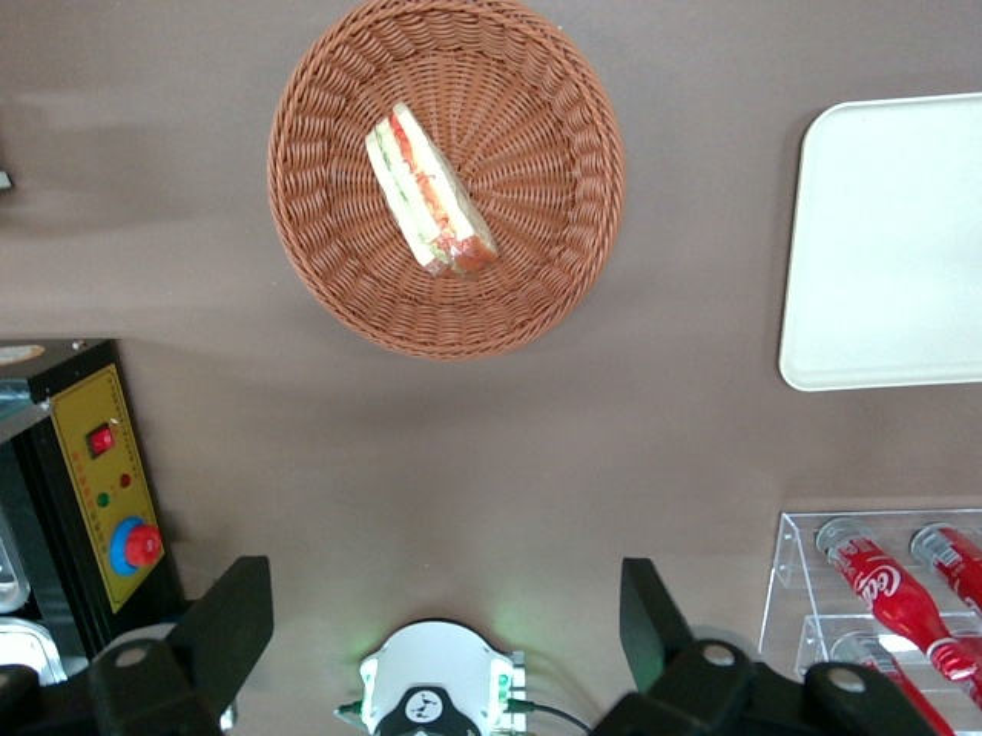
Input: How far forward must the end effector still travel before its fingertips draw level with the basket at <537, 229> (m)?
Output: 0.399 m
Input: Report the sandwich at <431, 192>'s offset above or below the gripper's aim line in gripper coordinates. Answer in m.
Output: up: 0.141 m
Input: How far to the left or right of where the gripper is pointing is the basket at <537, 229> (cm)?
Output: right: 5.3 cm
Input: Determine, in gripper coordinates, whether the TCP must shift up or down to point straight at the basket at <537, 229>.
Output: up
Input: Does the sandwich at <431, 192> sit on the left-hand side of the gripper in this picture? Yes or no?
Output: yes
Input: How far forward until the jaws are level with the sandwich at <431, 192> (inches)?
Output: 12.1 in
